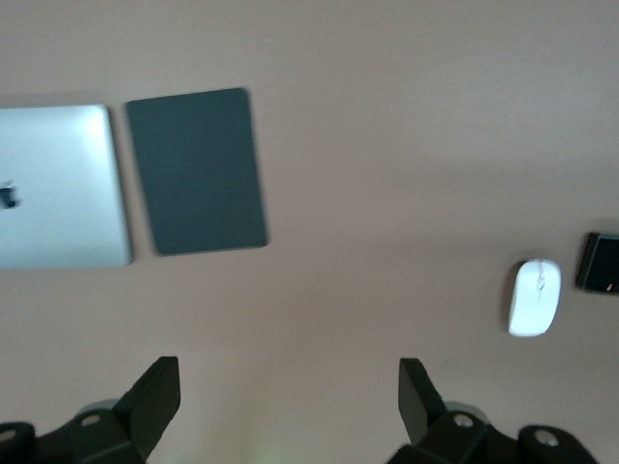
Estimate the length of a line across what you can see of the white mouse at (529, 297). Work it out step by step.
Real size ≈ 6.1 cm
Edges: (512, 295), (557, 302)
Apparent size = √((557 − 512)² + (302 − 295)²) = 46 px
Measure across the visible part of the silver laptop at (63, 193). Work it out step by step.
Real size ≈ 21.2 cm
Edges: (62, 108), (65, 266)
Apparent size = √((65 − 62)² + (266 − 108)²) = 158 px
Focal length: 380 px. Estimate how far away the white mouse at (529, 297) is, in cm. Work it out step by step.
Depth = focal length × real size / apparent size = 380 × 6.1 / 46 = 50.4 cm
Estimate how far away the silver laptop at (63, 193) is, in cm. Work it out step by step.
Depth = focal length × real size / apparent size = 380 × 21.2 / 158 = 51.0 cm
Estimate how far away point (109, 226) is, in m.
0.503
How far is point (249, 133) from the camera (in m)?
0.477
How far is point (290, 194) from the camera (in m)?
0.497
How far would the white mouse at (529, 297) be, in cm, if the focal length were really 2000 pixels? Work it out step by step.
Depth = focal length × real size / apparent size = 2000 × 6.1 / 46 = 265.2 cm
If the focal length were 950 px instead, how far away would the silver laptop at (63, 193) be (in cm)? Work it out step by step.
Depth = focal length × real size / apparent size = 950 × 21.2 / 158 = 127.5 cm
